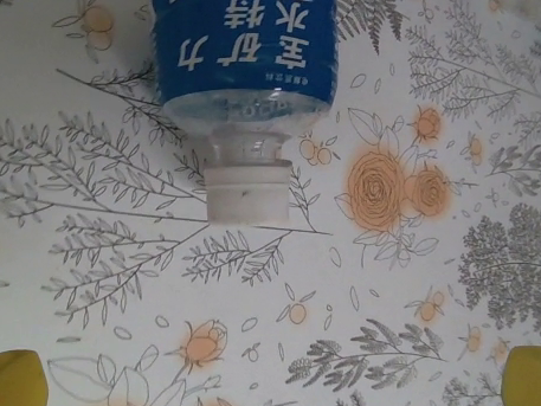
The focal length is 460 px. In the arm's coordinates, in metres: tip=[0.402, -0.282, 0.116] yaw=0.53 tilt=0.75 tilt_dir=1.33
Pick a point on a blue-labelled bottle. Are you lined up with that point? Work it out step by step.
Blue-labelled bottle: pixel (246, 49)
Going straight down, the gripper lands at: (133, 306)
Error right in the image ≈ 0.015 m
Error up in the image ≈ 0.083 m
Image right, in the arm's axes = (cos(yaw), sin(yaw)) = (cos(0.53), sin(0.53)) = (0.863, 0.506)
Image up, in the arm's axes = (-sin(yaw), cos(yaw)) = (-0.506, 0.863)
Move = error right * image right + error up * image up = 0.015 * (0.863, 0.506) + 0.083 * (-0.506, 0.863) = (-0.029, 0.079) m
Target = tip + move = (0.402, -0.282) + (-0.029, 0.079) = (0.373, -0.203) m
Length of the move = sqrt((-0.029)^2 + 0.079^2) = 0.084 m
Lined up (within 0.02 m)? 0.084 >= 0.02, so no
